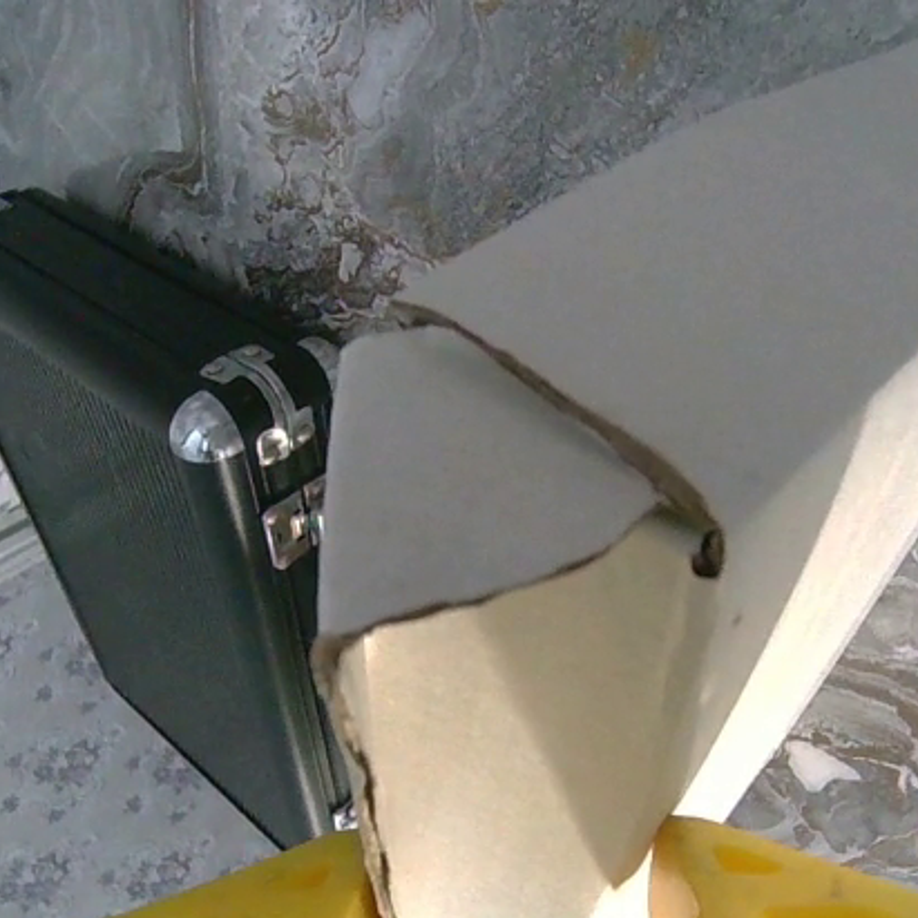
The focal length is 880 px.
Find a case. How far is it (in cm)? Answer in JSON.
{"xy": [90, 447], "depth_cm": 31.5}
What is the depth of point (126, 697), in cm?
51.3
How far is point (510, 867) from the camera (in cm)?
8.4
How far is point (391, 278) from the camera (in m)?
0.259
